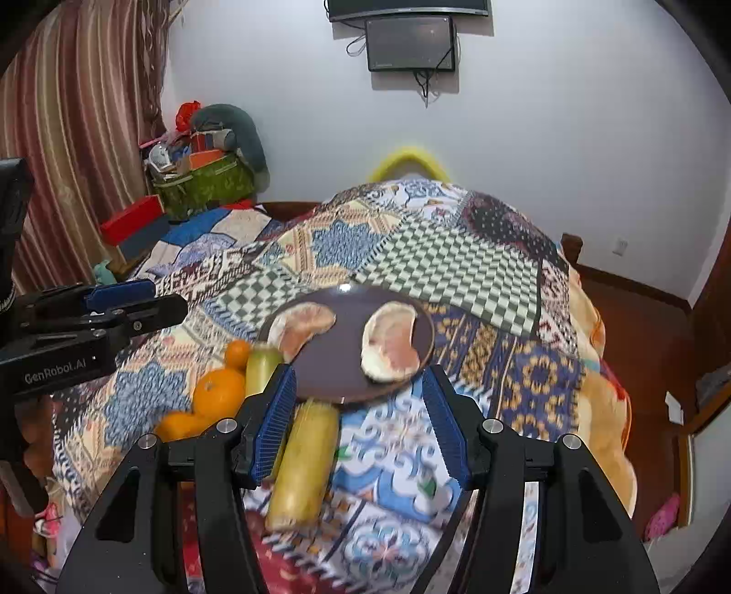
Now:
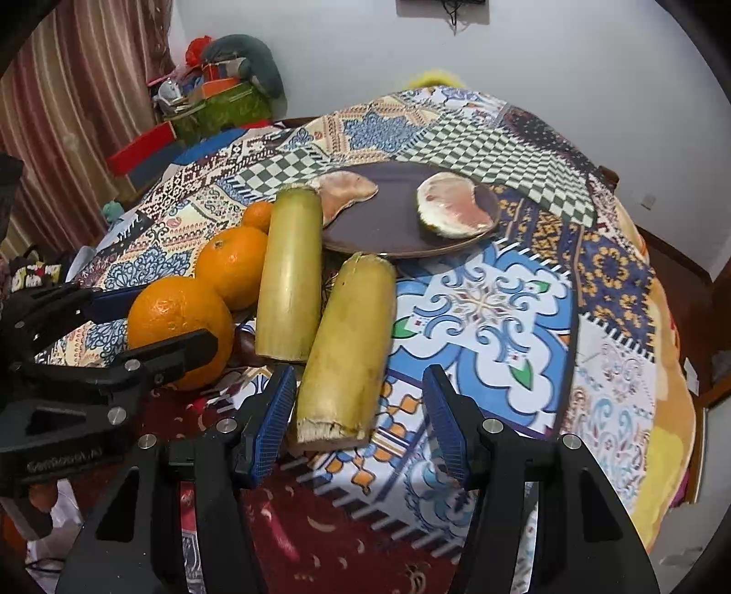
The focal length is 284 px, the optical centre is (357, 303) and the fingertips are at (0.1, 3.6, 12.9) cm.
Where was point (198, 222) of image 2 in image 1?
[189, 344]
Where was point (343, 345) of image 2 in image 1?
[297, 473]
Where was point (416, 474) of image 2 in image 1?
[348, 548]
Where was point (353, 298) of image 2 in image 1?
[305, 441]
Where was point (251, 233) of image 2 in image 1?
[232, 376]
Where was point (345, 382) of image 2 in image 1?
[298, 496]
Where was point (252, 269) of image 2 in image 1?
[235, 407]
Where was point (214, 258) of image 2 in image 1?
[206, 398]
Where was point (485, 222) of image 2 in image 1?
[414, 365]
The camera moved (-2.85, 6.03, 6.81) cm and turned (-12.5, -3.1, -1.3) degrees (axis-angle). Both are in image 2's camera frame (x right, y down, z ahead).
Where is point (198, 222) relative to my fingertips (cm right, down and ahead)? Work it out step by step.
Same point in image 1: (189, 344)
Lens distortion: too large to triangulate
Estimated depth ≈ 24.6 cm
Right of the camera ≈ -16.0 cm
Down from the camera ≈ -8.1 cm
From the fingertips = (right, down, depth) − fingertips = (-16.0, -8.1, 24.6) − (0.1, 3.6, 12.9) = (-16.1, -11.7, 11.7) cm
If I closed now, would that point be between the fingertips? no
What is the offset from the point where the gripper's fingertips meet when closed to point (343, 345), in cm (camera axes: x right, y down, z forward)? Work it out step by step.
Same point in image 1: (297, 473)
Lens distortion: too large to triangulate
Estimated depth ≈ 12.7 cm
Right of the camera = (x − centre x) × depth ÷ focal length = (343 − 357) × 12.7 ÷ 284 = -0.6 cm
Down from the camera = (y − centre y) × depth ÷ focal length = (345 − 303) × 12.7 ÷ 284 = 1.9 cm
From the fingertips = (right, down, depth) − fingertips = (-0.6, 1.9, 12.7) − (0.1, 3.6, 12.9) = (-0.7, -1.7, -0.2) cm
If I closed now, would that point be between the fingertips? maybe
